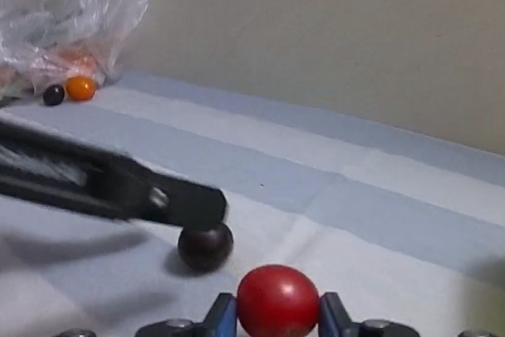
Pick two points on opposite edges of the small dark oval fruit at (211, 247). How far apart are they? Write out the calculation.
Actual span ≈ 2.8 cm
Edges: (178, 253), (232, 244)
Span in pixels = √((232 - 178)² + (253 - 244)²) = 55 px
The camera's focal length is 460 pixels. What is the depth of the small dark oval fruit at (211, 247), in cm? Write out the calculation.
Depth = focal length × actual span / span in pixels = 460 × 2.8 / 55 = 23.4 cm
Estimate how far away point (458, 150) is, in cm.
35.4
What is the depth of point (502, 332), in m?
0.181
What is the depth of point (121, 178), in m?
0.127
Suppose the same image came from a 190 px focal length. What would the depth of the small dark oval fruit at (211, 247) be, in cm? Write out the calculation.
Depth = focal length × actual span / span in pixels = 190 × 2.8 / 55 = 9.7 cm
